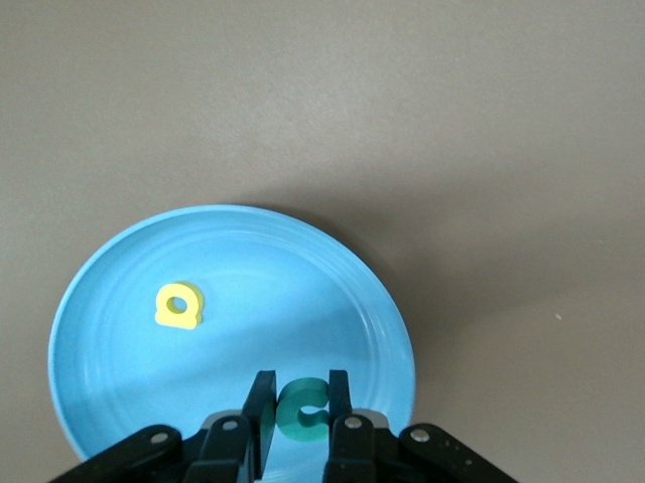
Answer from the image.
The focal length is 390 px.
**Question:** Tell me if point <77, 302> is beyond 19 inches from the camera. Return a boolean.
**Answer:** False

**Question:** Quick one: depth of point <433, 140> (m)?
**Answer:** 0.209 meters from the camera.

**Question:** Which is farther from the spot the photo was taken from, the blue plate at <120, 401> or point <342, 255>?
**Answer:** The blue plate at <120, 401> is further away.

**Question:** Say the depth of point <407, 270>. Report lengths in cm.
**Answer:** I'd say 22.2 centimeters.

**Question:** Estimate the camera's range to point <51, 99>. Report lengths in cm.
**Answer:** Its depth is about 20.4 centimeters.

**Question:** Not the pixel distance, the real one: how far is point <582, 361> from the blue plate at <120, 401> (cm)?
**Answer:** It comes to 27.7 centimeters.

